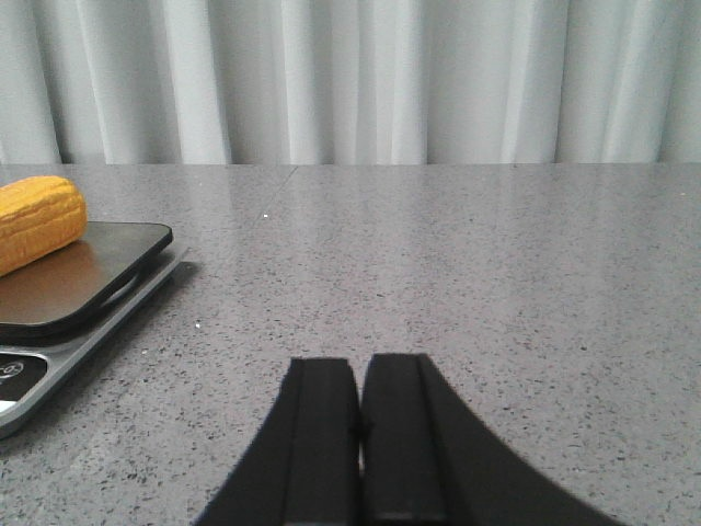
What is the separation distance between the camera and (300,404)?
0.295ft

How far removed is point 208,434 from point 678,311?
28.6cm

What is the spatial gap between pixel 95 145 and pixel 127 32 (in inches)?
6.32

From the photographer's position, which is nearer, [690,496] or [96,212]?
[690,496]

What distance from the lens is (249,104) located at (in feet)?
2.421

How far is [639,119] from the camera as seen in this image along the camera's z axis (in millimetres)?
654

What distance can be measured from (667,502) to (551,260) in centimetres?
22.6

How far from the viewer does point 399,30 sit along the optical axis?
639mm

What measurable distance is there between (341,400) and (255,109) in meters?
0.691

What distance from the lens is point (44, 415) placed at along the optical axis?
0.859 ft

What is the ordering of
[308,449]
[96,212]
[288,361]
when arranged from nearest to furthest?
[308,449]
[288,361]
[96,212]

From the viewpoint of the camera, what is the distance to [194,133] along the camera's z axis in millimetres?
712

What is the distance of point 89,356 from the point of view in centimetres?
28.9

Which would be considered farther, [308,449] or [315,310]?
[315,310]

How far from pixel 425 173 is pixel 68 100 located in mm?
496

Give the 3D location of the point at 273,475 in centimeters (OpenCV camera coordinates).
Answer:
(-1.0, 3.0, 7.3)

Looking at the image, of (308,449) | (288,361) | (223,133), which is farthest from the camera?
(223,133)

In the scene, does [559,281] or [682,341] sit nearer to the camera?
[682,341]

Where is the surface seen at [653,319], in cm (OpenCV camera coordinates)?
(18.5, 4.2, 32.9)

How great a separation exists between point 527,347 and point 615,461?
0.085m

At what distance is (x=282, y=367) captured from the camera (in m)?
0.292

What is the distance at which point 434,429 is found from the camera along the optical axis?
3.26 inches

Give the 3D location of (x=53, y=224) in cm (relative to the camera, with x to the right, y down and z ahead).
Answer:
(-18.3, -1.6, 33.8)
